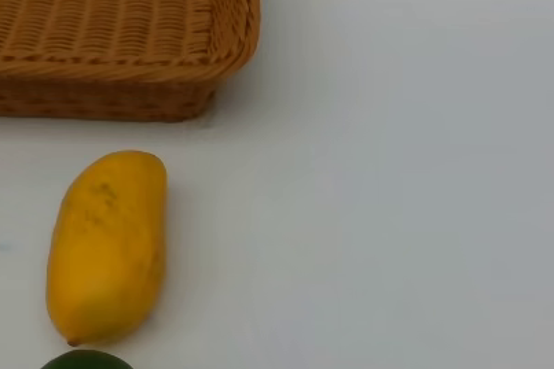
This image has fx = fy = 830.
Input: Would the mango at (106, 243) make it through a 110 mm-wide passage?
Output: yes
